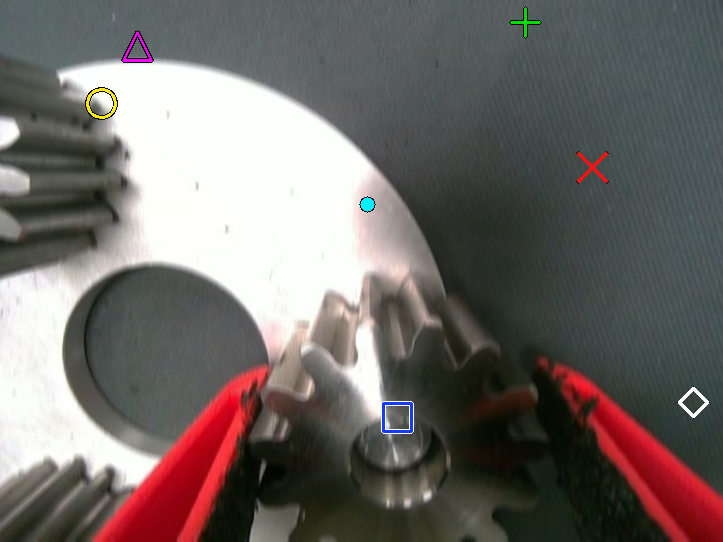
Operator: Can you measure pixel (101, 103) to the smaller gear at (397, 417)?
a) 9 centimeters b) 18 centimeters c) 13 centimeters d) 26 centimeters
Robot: a)
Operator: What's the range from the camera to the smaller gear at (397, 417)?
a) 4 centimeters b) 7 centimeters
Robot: b)
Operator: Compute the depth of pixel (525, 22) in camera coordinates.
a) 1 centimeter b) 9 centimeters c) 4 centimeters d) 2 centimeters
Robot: b)
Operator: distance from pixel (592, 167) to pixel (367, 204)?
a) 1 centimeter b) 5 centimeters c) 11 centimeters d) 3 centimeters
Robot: b)
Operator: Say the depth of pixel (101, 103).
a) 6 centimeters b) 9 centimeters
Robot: b)
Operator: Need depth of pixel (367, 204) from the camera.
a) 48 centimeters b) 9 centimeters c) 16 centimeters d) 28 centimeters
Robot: b)
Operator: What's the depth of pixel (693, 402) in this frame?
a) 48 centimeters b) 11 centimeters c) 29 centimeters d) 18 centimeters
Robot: b)
